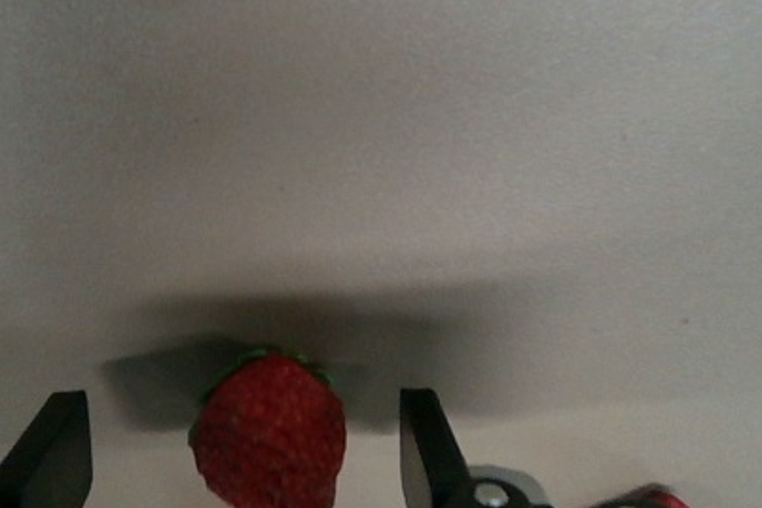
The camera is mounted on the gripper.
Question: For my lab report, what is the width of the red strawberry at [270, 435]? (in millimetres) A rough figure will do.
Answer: 30 mm

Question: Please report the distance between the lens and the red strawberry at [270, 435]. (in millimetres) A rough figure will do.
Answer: 141 mm

